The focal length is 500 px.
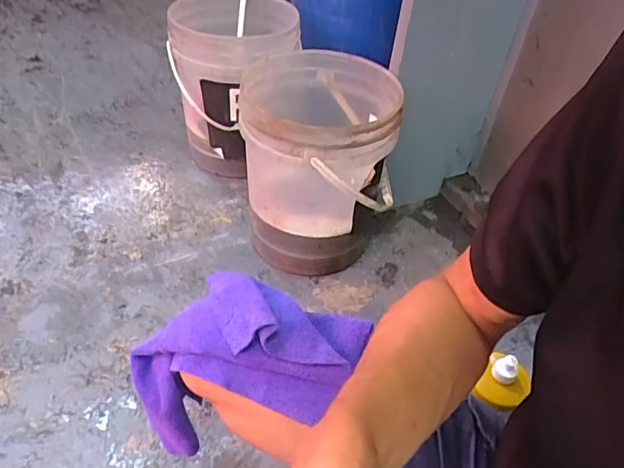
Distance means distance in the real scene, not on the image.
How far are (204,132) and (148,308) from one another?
0.447m

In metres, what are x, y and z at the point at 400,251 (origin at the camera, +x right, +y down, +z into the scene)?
(0.205, 0.040, 1.165)

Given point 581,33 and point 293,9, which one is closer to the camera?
point 581,33

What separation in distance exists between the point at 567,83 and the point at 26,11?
177.9cm

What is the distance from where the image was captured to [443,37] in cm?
103.1

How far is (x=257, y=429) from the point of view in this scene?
1.674ft

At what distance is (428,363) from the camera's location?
34.1 centimetres

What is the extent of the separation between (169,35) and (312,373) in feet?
2.810

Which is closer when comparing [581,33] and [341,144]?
[341,144]

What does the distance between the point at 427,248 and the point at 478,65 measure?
435 millimetres

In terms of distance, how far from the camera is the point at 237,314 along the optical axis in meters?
0.506

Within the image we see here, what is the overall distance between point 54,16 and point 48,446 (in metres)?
1.535

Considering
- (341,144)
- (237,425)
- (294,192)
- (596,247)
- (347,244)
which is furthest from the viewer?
(347,244)

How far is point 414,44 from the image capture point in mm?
1006

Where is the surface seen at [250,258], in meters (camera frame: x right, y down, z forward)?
(-0.134, 0.055, 1.106)

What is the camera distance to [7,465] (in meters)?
0.751

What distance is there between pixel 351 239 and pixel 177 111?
741mm

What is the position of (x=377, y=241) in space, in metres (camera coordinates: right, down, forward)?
(0.154, 0.017, 1.185)

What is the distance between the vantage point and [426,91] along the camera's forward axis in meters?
1.103

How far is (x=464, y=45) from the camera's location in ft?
3.571

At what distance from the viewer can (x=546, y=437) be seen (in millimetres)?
354

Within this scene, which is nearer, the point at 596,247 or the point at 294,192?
the point at 596,247

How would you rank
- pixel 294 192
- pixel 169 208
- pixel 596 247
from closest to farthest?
pixel 596 247 → pixel 294 192 → pixel 169 208
